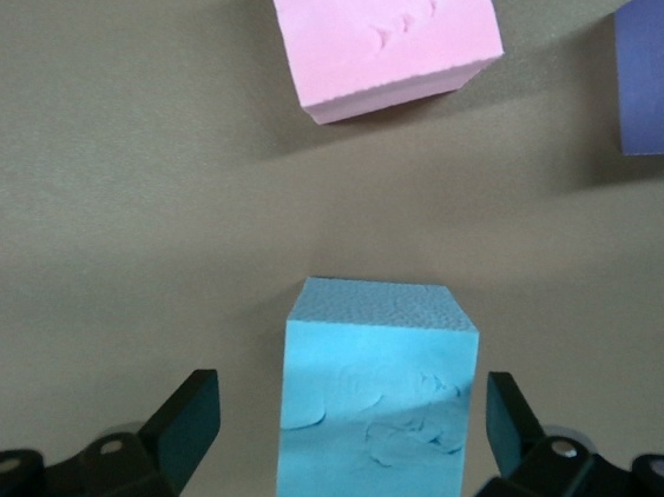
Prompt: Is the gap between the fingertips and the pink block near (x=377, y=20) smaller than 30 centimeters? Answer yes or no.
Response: Yes.

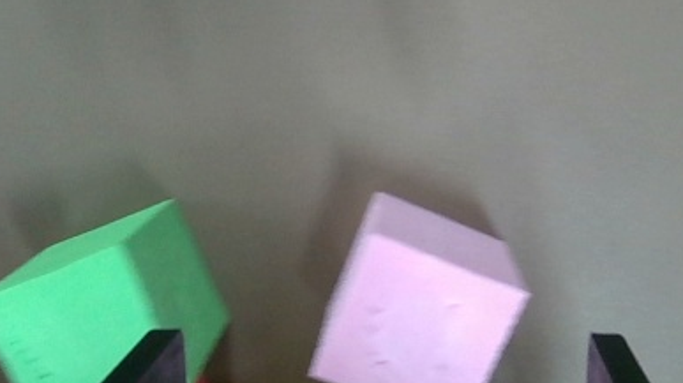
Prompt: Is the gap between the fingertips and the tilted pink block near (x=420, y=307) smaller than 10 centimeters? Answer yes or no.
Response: Yes.

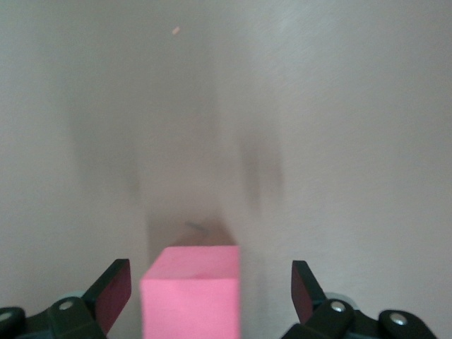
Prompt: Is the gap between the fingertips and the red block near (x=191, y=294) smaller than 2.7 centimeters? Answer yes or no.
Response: Yes.

